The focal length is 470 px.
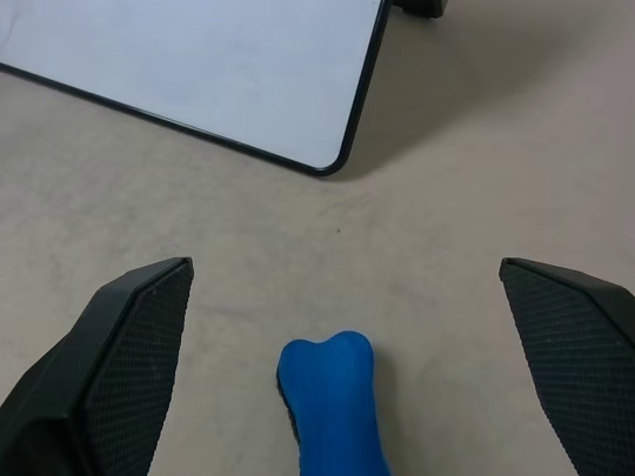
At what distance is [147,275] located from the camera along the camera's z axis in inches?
3.25

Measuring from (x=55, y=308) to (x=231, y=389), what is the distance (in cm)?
8.2

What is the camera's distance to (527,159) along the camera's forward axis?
233 millimetres

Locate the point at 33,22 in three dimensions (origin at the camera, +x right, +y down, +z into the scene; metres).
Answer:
(-0.146, -0.111, 0.226)

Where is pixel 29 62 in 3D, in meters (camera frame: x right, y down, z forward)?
(-0.154, -0.094, 0.236)

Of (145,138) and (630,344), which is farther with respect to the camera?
(145,138)

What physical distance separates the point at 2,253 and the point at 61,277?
0.104ft

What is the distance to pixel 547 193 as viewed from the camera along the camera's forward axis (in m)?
0.223

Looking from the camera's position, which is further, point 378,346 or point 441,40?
point 441,40

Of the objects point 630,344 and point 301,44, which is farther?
point 301,44

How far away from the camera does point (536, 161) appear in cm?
23.2

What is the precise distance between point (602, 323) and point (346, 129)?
0.498ft

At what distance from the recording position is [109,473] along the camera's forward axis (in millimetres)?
60

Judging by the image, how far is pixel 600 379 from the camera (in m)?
0.073

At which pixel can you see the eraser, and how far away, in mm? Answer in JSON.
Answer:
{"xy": [339, 418], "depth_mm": 156}

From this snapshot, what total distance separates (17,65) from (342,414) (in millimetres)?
244

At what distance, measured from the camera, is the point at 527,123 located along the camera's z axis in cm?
24.5

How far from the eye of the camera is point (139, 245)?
0.666 ft
